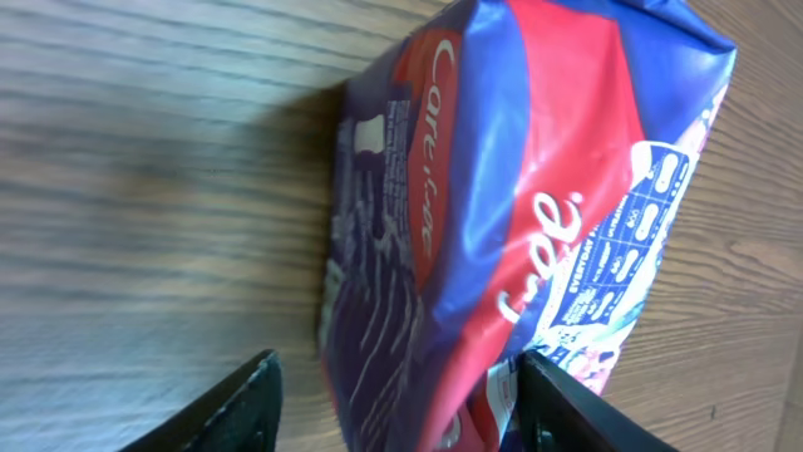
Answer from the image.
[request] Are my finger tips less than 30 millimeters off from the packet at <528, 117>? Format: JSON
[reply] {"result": false}
